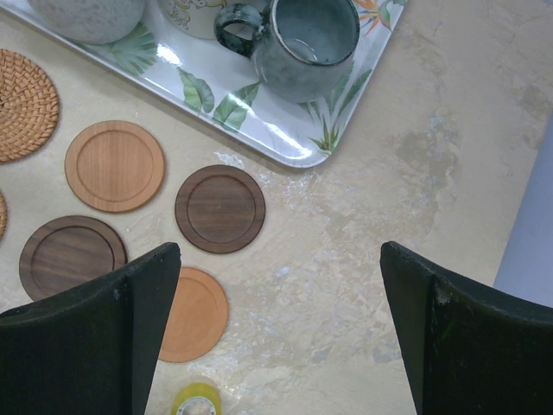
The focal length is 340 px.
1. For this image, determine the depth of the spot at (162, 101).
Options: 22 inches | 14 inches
14 inches
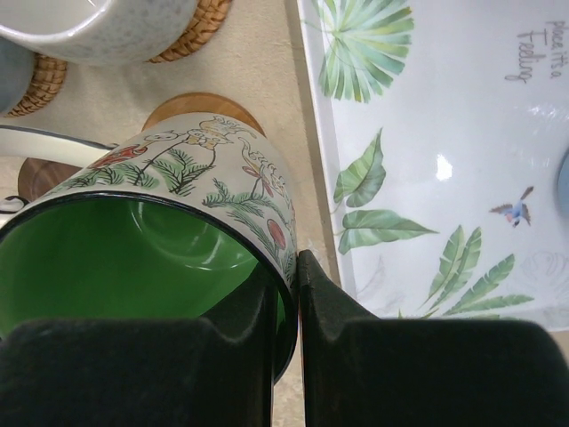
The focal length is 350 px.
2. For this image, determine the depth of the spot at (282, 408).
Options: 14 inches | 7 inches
14 inches
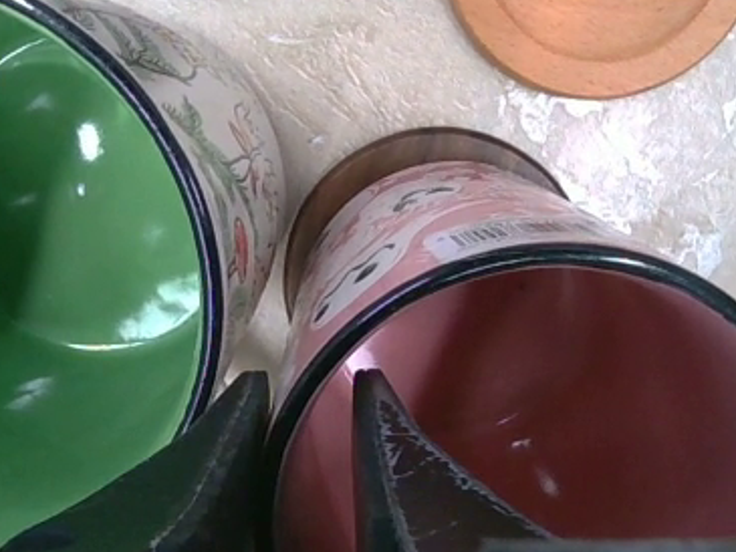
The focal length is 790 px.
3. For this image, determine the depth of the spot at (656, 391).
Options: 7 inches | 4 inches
7 inches
